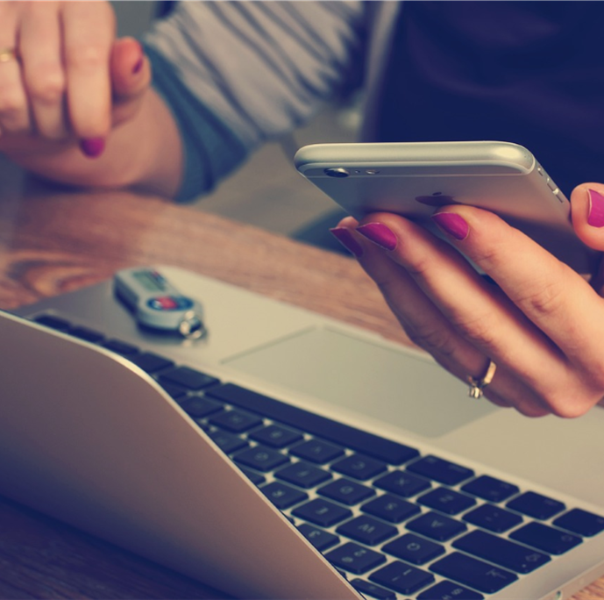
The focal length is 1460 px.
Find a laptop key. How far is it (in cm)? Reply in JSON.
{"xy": [316, 424], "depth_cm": 50.5}
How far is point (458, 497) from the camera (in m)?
0.465
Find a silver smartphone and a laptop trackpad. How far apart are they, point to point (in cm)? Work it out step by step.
Silver smartphone: at (449, 183), depth ≈ 42.4 cm
Laptop trackpad: at (365, 381), depth ≈ 55.6 cm
Offset across the image ≈ 6.7 cm
Depth offset = 55.6 - 42.4 = 13.2 cm
Distance = √(offset across the image² + depth offset²) = √(6.7² + 13.2²) = 14.8 cm
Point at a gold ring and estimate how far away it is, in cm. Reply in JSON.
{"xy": [481, 381], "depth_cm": 50.7}
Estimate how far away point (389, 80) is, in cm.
82.8
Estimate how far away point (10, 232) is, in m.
0.686
